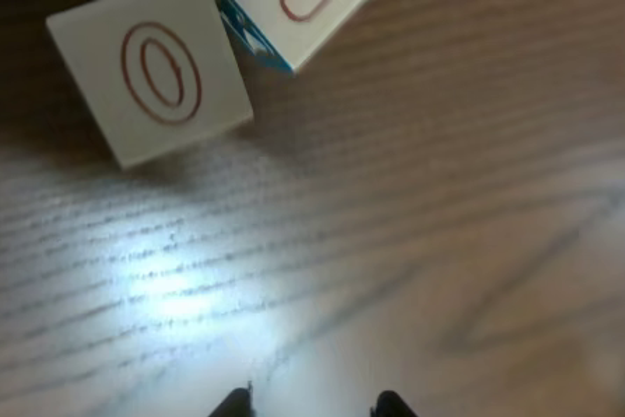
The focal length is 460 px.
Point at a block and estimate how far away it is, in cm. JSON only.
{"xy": [144, 48], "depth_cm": 8.6}
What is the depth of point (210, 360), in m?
0.159
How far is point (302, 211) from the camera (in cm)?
14.7
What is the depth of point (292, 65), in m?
0.096
